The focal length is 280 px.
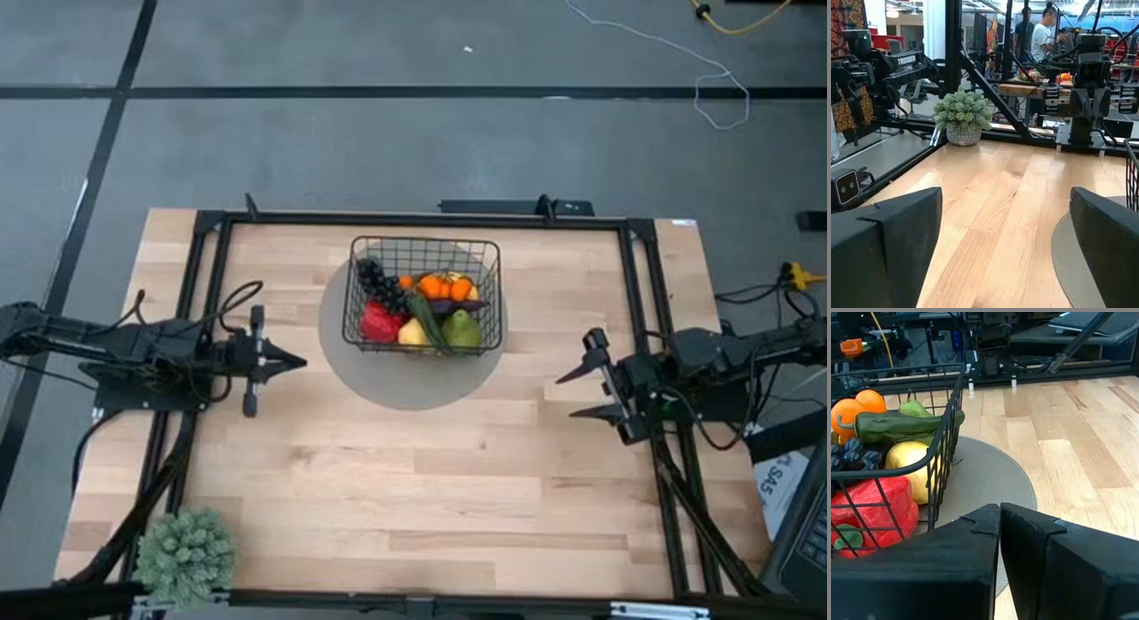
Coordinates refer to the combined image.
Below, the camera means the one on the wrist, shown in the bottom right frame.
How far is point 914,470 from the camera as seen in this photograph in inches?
7.17

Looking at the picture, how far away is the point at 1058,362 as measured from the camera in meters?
0.708

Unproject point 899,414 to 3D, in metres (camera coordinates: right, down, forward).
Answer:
(-0.100, -0.060, 0.318)

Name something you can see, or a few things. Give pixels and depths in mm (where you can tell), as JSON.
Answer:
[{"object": "red pepper", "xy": [865, 513], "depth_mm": 247}, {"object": "cucumber", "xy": [904, 423], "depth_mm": 312}, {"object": "lemon", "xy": [920, 487]}]

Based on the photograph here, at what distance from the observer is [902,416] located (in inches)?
12.43

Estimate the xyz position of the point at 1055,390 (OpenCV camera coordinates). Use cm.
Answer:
(16.6, -17.9, 66.1)

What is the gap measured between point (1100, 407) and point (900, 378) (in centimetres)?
52.8

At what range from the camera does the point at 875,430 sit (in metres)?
0.297

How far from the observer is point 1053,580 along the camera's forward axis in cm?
6.2

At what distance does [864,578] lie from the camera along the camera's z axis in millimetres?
36

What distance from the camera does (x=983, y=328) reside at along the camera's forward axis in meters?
0.629

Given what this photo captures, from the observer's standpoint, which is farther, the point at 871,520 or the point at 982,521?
the point at 871,520

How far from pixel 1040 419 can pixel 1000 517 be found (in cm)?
45.9

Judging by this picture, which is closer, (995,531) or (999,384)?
(995,531)

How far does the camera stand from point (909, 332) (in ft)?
8.520

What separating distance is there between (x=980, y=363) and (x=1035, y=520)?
69.5 centimetres

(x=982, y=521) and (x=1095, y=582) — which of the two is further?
(x=982, y=521)
